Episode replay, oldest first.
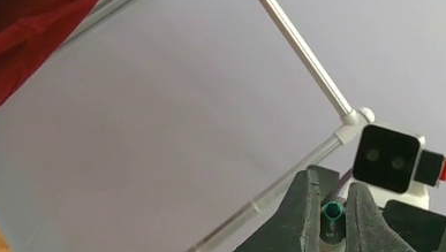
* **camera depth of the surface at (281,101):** 91 centimeters
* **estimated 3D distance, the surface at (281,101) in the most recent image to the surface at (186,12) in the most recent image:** 26 centimeters
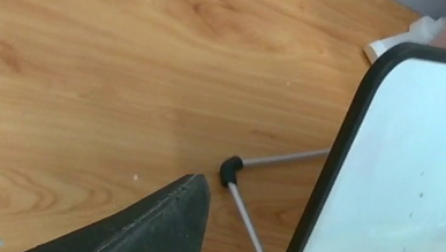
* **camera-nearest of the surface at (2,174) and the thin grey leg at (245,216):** The surface at (2,174)
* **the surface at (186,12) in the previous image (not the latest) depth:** 99 centimeters
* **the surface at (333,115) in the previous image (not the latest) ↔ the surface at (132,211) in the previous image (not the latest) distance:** 39 centimeters
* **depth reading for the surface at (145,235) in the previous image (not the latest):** 91 centimeters
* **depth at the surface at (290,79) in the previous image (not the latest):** 92 centimeters
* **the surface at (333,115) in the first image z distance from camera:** 88 centimeters
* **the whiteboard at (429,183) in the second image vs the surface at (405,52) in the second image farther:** The whiteboard at (429,183) in the second image
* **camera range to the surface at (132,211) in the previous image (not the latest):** 92 centimeters
